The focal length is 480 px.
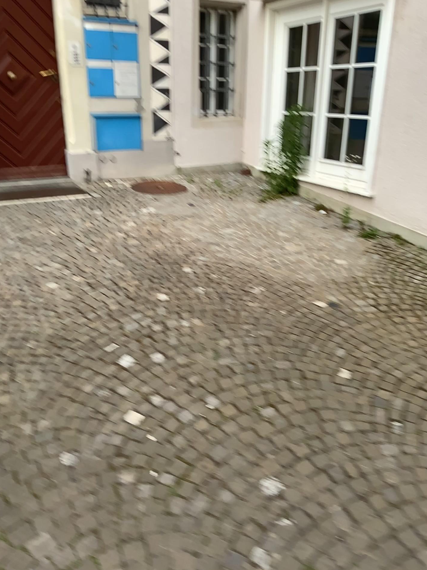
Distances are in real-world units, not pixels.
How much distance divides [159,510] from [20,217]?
11.6ft

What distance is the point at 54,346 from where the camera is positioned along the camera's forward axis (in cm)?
269

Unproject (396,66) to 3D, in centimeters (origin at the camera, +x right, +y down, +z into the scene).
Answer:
(160, -191, 422)

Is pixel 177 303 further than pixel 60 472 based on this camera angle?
Yes

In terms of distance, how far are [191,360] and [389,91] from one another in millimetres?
3187

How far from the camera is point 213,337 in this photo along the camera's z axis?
2.84 m

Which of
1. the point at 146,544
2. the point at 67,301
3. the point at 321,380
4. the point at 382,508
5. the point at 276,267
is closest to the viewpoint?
the point at 146,544

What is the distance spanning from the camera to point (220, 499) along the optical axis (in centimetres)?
182

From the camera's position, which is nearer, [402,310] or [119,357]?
[119,357]

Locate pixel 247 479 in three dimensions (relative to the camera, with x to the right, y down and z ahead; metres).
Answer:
(0.14, 0.77, 1.92)

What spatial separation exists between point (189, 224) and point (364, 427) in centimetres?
283

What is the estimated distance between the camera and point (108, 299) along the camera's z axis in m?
3.18

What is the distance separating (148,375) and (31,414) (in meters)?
0.58

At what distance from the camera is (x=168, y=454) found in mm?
2020

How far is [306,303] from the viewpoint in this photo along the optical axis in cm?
328

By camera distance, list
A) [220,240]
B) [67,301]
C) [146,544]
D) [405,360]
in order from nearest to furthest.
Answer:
1. [146,544]
2. [405,360]
3. [67,301]
4. [220,240]

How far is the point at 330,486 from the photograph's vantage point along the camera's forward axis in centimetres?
190

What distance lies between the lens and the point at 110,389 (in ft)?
7.83

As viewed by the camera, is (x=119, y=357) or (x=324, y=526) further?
(x=119, y=357)

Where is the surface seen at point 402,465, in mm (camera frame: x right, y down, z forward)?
(788, 752, 2004)

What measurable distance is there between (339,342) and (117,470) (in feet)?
5.01

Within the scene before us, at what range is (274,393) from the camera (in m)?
2.40

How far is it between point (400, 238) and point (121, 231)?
2.57 m
